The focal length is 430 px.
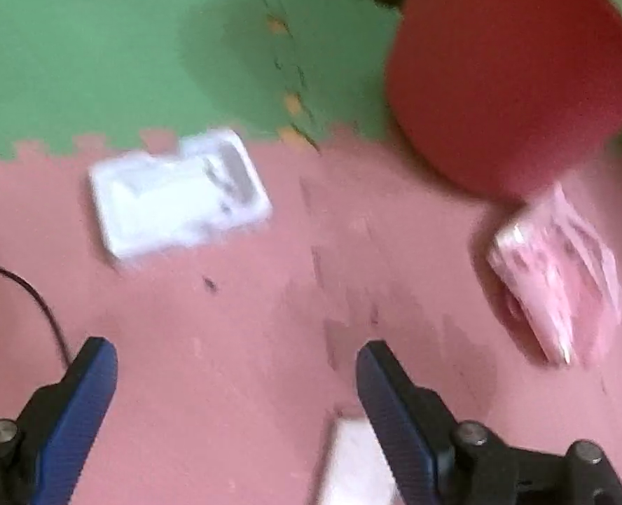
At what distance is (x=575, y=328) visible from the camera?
0.30 m

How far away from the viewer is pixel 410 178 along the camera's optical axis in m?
0.37

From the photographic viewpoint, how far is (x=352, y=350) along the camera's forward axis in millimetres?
303

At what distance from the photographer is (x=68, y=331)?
26.2cm

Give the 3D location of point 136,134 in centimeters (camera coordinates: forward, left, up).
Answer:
(32.8, 14.3, 9.9)

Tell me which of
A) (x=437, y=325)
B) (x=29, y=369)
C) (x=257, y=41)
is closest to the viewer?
(x=29, y=369)

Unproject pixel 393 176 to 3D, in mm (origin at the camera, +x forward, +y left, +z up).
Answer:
(363, -72, 64)

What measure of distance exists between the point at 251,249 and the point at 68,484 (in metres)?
0.24

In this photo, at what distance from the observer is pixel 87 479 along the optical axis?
232 mm

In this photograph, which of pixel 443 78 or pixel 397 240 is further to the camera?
pixel 397 240

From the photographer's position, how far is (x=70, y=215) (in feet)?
0.95

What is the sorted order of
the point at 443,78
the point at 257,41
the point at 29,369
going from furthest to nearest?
1. the point at 257,41
2. the point at 443,78
3. the point at 29,369

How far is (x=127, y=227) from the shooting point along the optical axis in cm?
28.9

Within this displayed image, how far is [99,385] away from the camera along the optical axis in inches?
4.19

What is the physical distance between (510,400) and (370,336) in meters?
0.14

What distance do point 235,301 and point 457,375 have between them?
0.591 ft

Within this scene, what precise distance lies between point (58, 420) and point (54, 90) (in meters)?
0.36

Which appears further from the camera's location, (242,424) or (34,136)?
(34,136)

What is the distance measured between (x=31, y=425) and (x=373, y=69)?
1.391ft

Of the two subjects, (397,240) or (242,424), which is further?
(397,240)

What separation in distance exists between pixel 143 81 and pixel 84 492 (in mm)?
345

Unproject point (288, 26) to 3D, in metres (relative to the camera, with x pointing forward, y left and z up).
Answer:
(0.412, 0.016, 0.239)

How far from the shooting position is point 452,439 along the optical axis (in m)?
0.08
